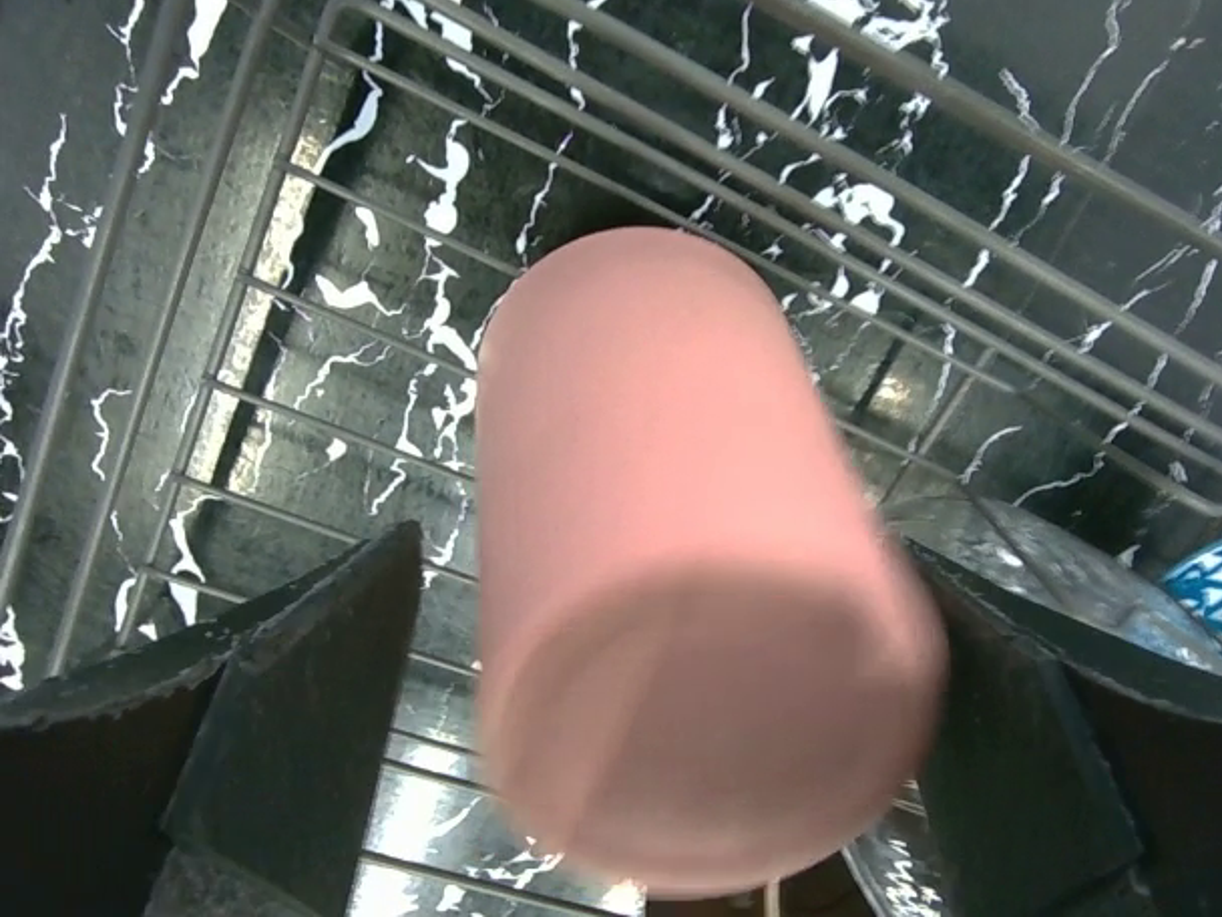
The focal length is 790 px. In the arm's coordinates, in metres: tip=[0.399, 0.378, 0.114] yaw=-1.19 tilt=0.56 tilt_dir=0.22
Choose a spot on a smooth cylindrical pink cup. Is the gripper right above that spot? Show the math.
Smooth cylindrical pink cup: at (684, 618)
Going straight down, the gripper lands at: (641, 545)
Offset right in the image ≈ 0.000 m
Offset up in the image ≈ 0.018 m (as if seen from straight overhead; perspective puts the point's pixel below the landing spot)
Image right, in the arm's axes = (cos(yaw), sin(yaw)) = (cos(-1.19), sin(-1.19)) = (0.372, -0.928)
Image up, in the arm's axes = (-sin(yaw), cos(yaw)) = (0.928, 0.372)
Move = offset right × image right + offset up × image up = 0.000 × (0.372, -0.928) + 0.018 × (0.928, 0.372) = (0.017, 0.007) m
Goal = tip + move = (0.399, 0.378) + (0.017, 0.007) = (0.416, 0.385) m
Length of the move = √(0.017² + 0.007²) = 0.018 m
Lined up (within 0.02 m)? 0.018 < 0.02, so yes
